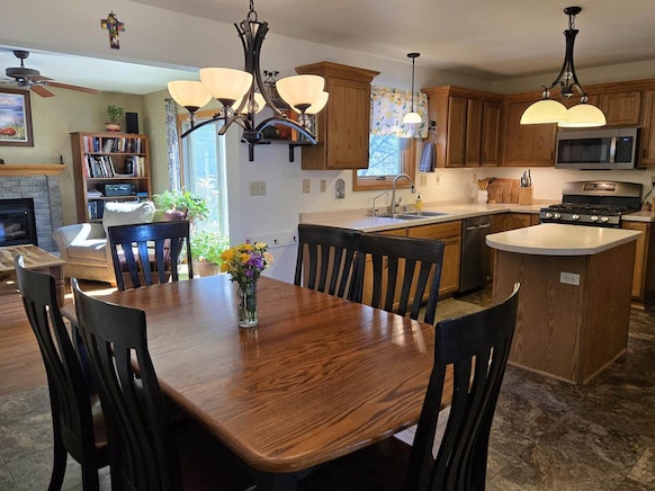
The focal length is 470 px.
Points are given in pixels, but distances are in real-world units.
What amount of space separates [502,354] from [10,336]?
3.90 m

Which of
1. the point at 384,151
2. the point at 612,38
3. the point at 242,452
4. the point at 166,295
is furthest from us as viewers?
the point at 384,151

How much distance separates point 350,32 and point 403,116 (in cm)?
129

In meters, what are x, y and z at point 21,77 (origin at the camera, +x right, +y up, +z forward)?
(-2.71, 1.49, 4.10)

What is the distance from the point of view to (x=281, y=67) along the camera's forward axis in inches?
145

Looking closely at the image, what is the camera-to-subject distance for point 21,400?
106 inches

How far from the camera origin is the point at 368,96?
398cm

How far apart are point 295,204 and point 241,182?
1.87 ft

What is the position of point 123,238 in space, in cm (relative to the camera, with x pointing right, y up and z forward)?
(-107, 4, 245)

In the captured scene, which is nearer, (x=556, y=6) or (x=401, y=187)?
(x=556, y=6)

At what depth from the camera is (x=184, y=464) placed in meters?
1.39

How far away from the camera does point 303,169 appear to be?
13.0 feet

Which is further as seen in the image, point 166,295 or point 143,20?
point 143,20

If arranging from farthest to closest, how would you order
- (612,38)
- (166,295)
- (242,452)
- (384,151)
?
(384,151) > (612,38) > (166,295) > (242,452)

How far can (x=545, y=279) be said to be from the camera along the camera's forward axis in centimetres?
298

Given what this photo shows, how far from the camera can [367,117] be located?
400cm

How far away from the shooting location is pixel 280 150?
3.80m

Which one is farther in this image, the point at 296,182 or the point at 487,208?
the point at 487,208

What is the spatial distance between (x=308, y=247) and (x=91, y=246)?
366cm

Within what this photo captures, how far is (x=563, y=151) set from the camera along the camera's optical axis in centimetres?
503

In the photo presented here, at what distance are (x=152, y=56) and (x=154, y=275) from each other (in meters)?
2.41

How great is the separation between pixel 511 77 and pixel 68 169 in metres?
5.94

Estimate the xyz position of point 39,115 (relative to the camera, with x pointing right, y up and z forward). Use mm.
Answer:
(-3835, 1733, 6181)
